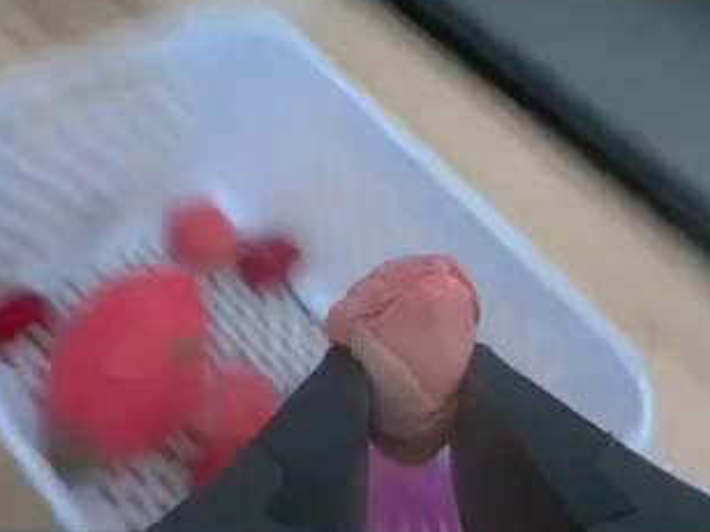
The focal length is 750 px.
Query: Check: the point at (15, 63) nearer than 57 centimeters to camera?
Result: Yes
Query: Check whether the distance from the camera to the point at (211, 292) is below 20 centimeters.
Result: No
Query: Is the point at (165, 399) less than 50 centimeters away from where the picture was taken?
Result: Yes
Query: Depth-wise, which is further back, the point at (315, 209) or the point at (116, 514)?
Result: The point at (315, 209)
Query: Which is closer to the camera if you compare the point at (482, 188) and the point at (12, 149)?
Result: The point at (12, 149)
